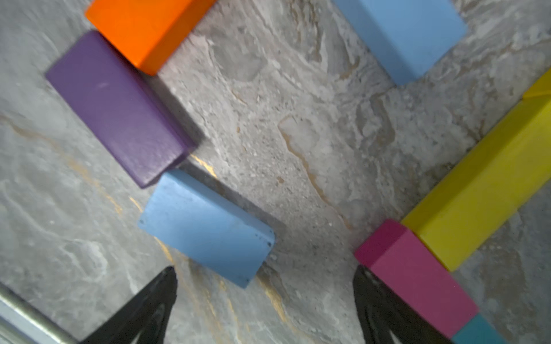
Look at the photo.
how far do the fingers have to go forward to get to the long orange block seen at (146,27)
Answer in centimetres. A rough figure will do. Return JSON.
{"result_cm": 3}
Find the gripper displacement, left-right and up-down in the camera view, that aligns it with the yellow block seen at (471,211). Answer in centimetres. A rough figure will do. Return JSON. Positive means right and down.
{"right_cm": 10, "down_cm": -3}
I'm trying to aim at the purple block seen at (98,82) — tell me the sideways and up/down shift. Answer in centimetres. A rough figure will do. Return JSON. Positive means right and down.
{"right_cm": -7, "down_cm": -8}
